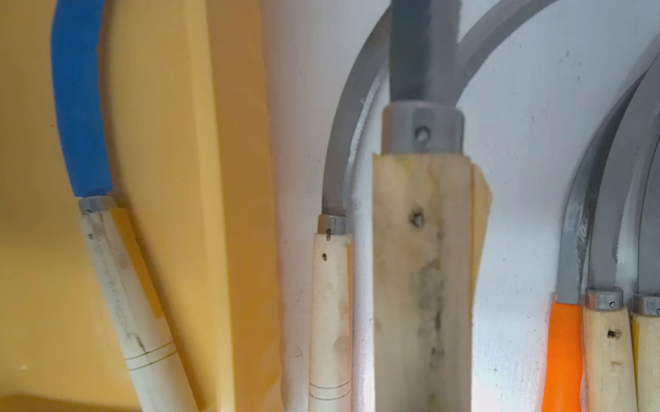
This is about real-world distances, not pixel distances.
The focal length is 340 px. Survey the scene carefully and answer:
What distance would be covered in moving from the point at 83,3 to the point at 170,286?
144 millimetres

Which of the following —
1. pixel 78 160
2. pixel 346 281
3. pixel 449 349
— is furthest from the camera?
pixel 78 160

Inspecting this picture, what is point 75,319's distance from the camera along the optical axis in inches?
9.19

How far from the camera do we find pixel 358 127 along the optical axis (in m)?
0.179

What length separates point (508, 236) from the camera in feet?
0.520

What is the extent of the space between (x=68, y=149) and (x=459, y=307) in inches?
9.14

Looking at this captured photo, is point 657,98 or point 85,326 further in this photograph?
point 85,326

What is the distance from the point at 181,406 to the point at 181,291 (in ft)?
0.203

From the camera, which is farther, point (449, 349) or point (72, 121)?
point (72, 121)

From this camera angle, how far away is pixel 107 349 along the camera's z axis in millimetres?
228

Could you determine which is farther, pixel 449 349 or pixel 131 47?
pixel 131 47

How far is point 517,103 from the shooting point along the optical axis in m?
0.153

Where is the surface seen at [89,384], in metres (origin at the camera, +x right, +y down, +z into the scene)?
(-0.147, 0.106, 0.234)

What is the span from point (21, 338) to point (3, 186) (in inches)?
3.50

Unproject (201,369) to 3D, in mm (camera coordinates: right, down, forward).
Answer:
(-74, 91, 210)

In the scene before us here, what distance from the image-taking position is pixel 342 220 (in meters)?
0.176

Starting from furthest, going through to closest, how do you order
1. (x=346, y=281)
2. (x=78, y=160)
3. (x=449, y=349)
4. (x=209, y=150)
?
1. (x=78, y=160)
2. (x=346, y=281)
3. (x=209, y=150)
4. (x=449, y=349)

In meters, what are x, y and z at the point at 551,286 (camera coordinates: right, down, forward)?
(0.111, 0.037, 0.153)

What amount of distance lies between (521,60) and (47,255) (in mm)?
285

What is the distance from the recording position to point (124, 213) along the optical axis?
0.216 m

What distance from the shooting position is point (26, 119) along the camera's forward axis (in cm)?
23.4

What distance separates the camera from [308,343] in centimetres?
19.2

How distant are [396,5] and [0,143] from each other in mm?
268
